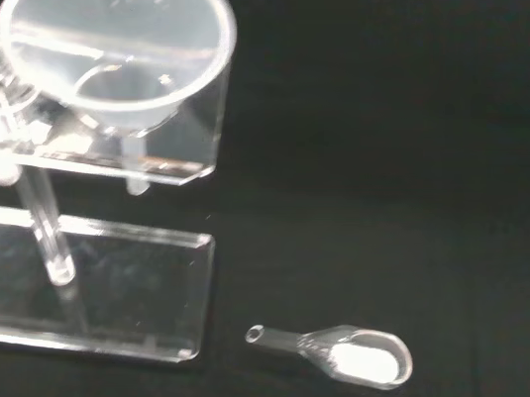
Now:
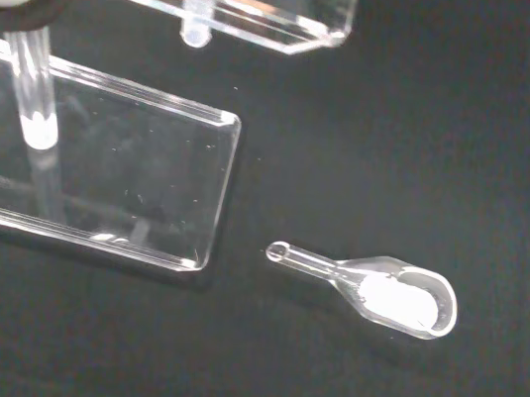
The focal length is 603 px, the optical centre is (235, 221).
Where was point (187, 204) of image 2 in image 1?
[179, 308]
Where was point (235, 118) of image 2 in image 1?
[210, 238]
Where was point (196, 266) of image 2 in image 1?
[190, 356]
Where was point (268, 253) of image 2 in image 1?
[247, 337]
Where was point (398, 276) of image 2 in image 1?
[354, 340]
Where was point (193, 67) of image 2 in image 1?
[174, 206]
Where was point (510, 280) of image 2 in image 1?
[456, 332]
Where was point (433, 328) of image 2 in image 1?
[395, 380]
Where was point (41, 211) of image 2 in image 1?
[68, 330]
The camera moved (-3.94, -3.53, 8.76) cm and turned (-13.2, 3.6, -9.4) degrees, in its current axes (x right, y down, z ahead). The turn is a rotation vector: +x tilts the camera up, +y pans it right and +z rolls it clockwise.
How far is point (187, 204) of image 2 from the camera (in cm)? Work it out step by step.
Match in image 1: (179, 308)
Lens distortion: small
Corrected for the turn = (179, 308) rotated by (13.2, -3.6, 9.4) degrees = (139, 156)
Disparity in x = 139 - 187 = -48 px
Pixels from centre = 139 - 235 = -96 px
Depth = (focal length × move right - pixels from centre × move ahead) / disparity = (603 × (-3.94) - (-96) × 8.76) / (-48) = (-2375.82 - (-840.96)) / (-48) = -1534.86 / (-48) = 32.0 cm
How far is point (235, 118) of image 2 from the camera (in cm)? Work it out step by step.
Match in image 1: (210, 238)
Lens distortion: small
Corrected for the turn = (210, 238) rotated by (13.2, -3.6, 9.4) degrees = (180, 90)
Disparity in x = 180 - 235 = -55 px
Pixels from centre = 180 - 235 = -55 px
Depth = (focal length × move right - pixels from centre × move ahead) / disparity = (603 × (-3.94) - (-55) × 8.76) / (-55) = (-2375.82 - (-481.8)) / (-55) = -1894.02 / (-55) = 34.4 cm
